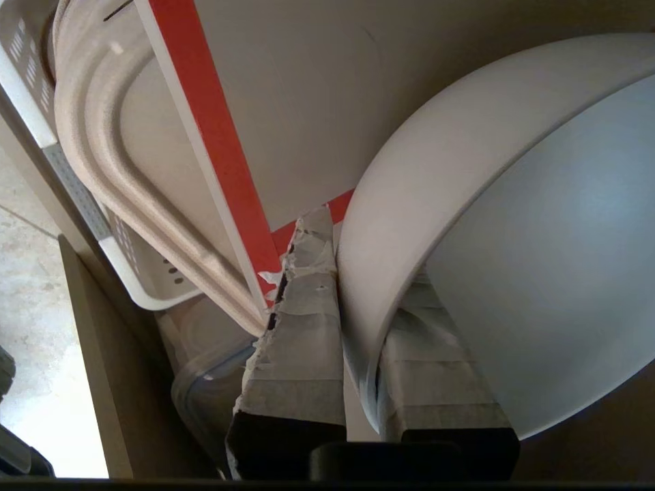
From the lens, the surface at 47,172 is about 17.4 in away.
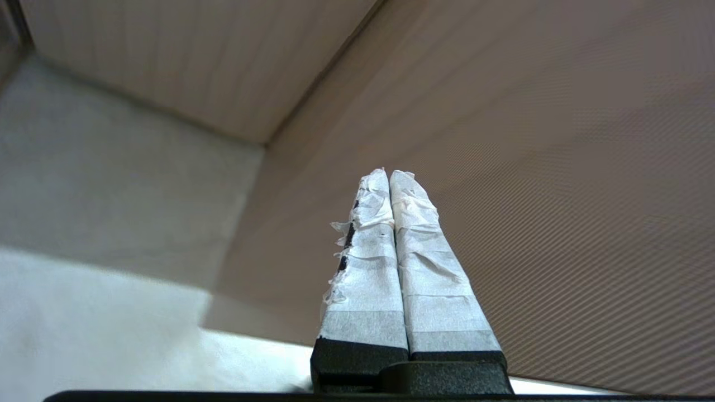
From the lens, the surface at 207,151 is about 32.2 in away.
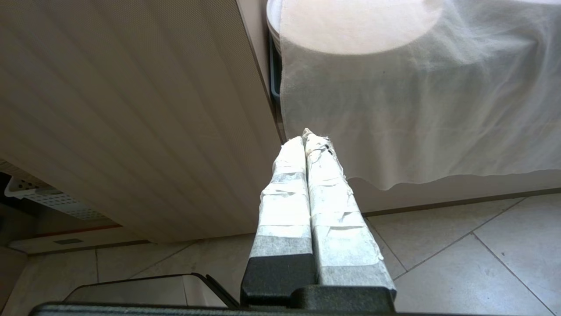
From the lens, the surface at 284,46 is about 14.3 in away.
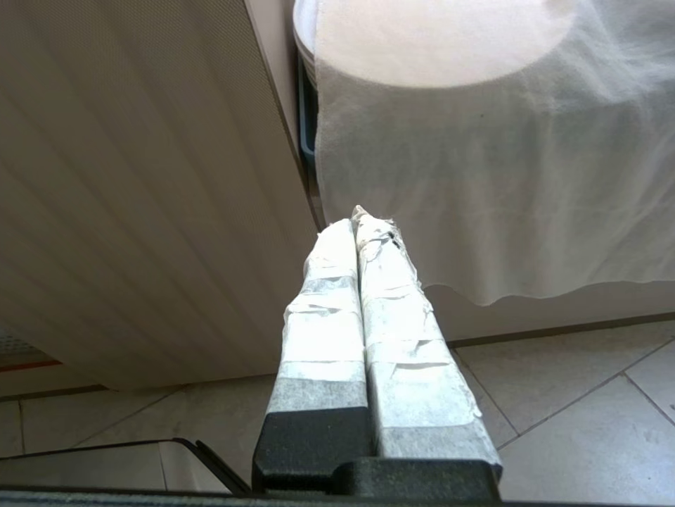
From the lens, the surface at 517,451 is about 25.1 in away.
